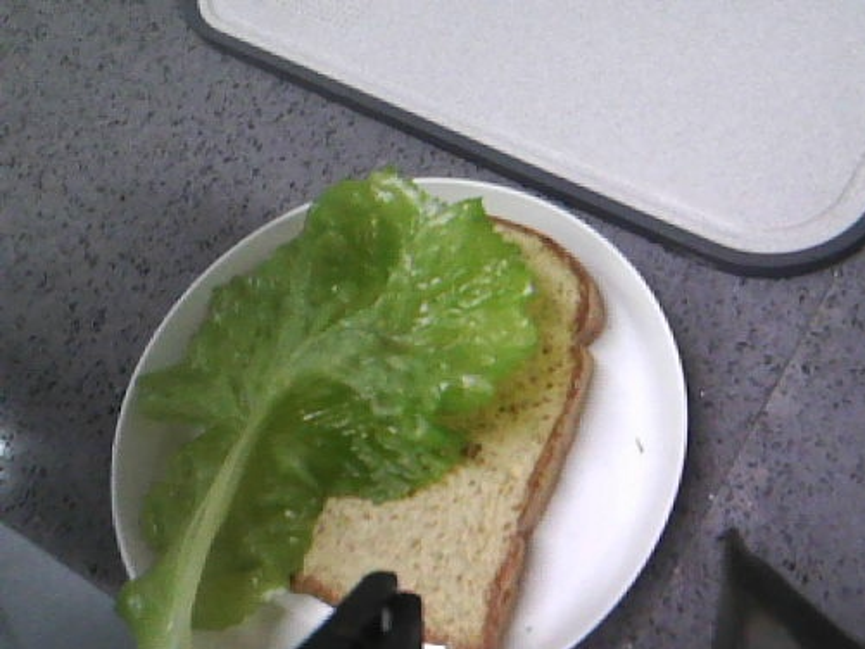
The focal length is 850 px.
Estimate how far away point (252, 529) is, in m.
0.252
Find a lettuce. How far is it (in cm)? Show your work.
Pixel: (328, 375)
Endpoints: (150, 541), (496, 233)
Span in pixels = √((496 - 150)² + (541 - 233)²) = 463 px
Physical span ≈ 13.9 cm
Distance = focal length × physical span / span in pixels = 850 × 13.9 / 463 = 25.5 cm
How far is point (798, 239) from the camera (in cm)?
29.4
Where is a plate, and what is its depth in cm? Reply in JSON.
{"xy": [596, 535], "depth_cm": 26.5}
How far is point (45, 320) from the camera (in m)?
0.323
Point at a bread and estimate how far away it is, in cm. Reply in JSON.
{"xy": [454, 539], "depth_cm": 25.2}
